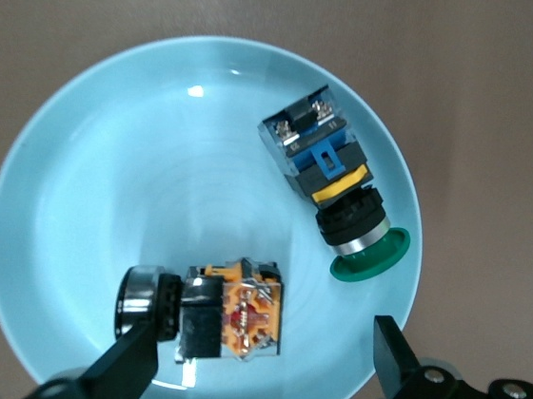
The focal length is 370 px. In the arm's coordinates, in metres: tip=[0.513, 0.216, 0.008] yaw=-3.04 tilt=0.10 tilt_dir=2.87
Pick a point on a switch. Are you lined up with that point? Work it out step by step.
Switch: pixel (236, 311)
Spot straight below the gripper: (267, 325)
Gap right in the picture ≈ -0.013 m
Gap up in the picture ≈ 0.010 m
Picture right, in the arm's axes = (cos(yaw), sin(yaw)) = (cos(-3.04), sin(-3.04)) = (-0.995, -0.101)
Picture up, in the arm's axes = (-sin(yaw), cos(yaw)) = (0.101, -0.995)
Move = gap right × picture right + gap up × picture up = -0.013 × (-0.995, -0.101) + 0.010 × (0.101, -0.995) = (0.014, -0.009) m
New position = tip + move = (0.513, 0.216) + (0.014, -0.009) = (0.527, 0.207) m
Length of the move = √(0.014² + (-0.009)²) = 0.017 m
Lined up (within 0.02 m)? 0.017 < 0.02, so yes
